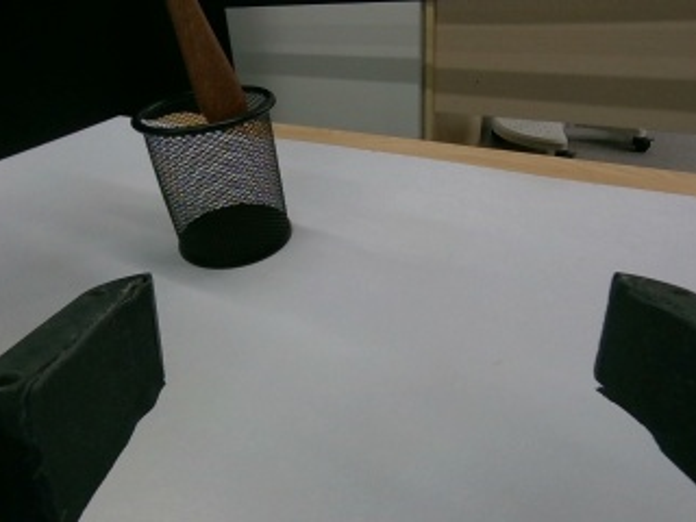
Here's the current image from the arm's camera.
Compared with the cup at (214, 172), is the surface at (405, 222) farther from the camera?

Yes

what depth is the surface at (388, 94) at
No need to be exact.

153 centimeters

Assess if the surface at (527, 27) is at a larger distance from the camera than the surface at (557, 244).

Yes

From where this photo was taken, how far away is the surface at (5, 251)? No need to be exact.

36 centimeters

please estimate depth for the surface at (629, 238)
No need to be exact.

31 centimeters

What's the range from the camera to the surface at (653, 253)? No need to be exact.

30 centimeters

